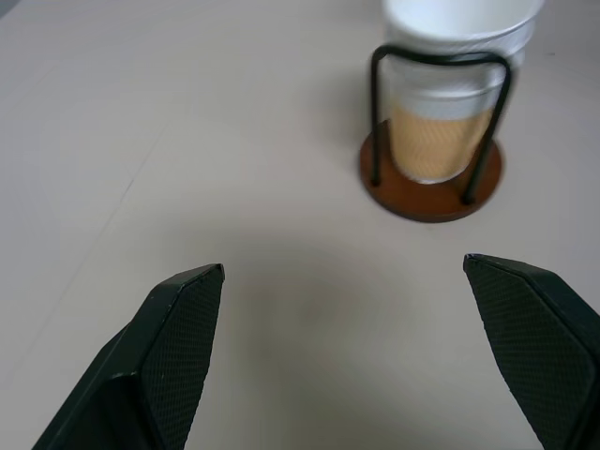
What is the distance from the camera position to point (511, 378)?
81 millimetres

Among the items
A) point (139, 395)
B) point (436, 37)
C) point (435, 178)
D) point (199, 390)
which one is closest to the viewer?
point (139, 395)

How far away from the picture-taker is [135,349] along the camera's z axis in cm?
6.2

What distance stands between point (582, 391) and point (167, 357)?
0.234ft

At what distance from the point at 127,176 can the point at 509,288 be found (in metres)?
0.321

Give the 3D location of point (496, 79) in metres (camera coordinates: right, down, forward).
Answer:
(0.097, -0.073, 0.181)

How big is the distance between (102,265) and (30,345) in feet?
0.243

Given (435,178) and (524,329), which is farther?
(435,178)

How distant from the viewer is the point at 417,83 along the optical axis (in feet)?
0.623

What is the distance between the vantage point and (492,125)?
202 millimetres

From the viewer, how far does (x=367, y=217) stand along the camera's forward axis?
264 millimetres

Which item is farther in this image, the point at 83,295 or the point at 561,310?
the point at 83,295

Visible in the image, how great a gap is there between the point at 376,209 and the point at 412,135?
60 millimetres

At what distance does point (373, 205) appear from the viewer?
0.879 ft

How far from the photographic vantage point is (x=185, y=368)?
0.245 ft

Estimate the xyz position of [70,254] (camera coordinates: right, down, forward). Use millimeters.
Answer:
(-187, 23, 298)

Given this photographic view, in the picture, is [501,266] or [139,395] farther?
[501,266]

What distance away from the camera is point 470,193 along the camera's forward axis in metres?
0.242

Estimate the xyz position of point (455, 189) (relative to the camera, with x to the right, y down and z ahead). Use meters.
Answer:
(0.107, -0.025, 0.255)

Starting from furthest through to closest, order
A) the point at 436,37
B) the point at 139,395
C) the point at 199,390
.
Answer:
the point at 436,37 > the point at 199,390 > the point at 139,395

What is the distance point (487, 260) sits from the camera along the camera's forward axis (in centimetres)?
9.4

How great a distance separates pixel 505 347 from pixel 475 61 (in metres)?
0.134
